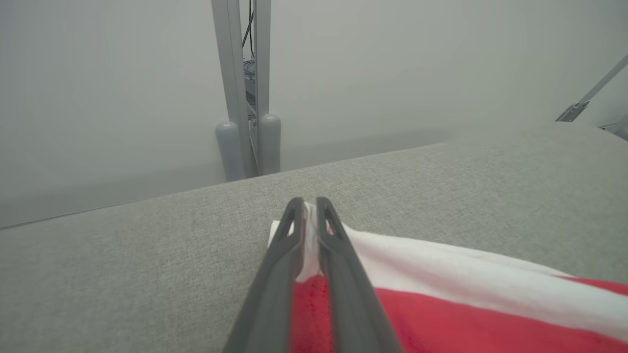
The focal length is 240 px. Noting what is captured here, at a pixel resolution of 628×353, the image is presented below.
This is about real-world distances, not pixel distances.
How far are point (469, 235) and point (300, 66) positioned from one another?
325 mm

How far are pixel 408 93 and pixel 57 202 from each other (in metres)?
0.659

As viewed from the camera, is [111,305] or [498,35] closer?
[111,305]

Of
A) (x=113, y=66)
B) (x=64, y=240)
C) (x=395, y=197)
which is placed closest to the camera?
(x=64, y=240)

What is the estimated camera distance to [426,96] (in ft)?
1.643

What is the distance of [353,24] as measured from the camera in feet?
1.177

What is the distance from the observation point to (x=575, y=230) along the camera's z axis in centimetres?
18.5

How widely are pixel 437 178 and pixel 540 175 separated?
125 mm

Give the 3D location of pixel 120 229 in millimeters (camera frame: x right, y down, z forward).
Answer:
(-113, 25, 138)

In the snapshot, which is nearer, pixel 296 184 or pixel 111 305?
pixel 111 305

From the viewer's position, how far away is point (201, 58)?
1.023ft

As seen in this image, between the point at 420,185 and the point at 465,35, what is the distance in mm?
418

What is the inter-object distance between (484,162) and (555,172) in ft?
0.276

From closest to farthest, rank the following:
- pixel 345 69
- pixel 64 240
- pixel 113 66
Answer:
pixel 64 240, pixel 113 66, pixel 345 69

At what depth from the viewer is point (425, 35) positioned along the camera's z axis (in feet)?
1.352

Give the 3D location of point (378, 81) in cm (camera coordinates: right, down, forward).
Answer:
(11.9, -19.5, 44.1)

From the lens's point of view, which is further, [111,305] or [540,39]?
[540,39]

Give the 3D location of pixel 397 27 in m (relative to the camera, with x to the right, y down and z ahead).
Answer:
(0.136, -0.260, 0.386)

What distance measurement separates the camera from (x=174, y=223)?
146 millimetres

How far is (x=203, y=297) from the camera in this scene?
0.116 metres

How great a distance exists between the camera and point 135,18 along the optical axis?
0.843 feet

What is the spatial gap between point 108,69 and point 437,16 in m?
0.493

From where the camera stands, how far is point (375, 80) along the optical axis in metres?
0.436
